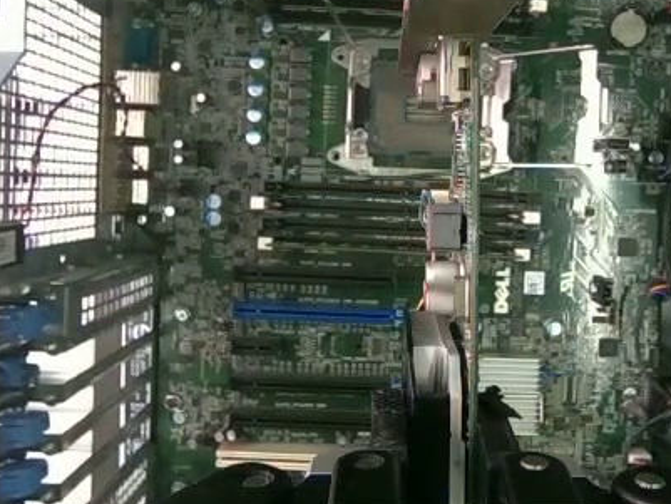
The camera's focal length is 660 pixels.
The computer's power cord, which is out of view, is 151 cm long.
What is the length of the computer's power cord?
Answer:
151 cm
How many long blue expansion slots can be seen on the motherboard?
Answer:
One
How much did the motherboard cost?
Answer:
Can't tell from the photo
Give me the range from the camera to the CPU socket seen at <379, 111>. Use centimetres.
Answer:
Approx. 36.2 centimeters.
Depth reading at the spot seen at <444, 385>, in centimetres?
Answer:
Approx. 14.0 centimeters.
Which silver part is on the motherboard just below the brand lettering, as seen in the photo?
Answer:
A finned heat sink
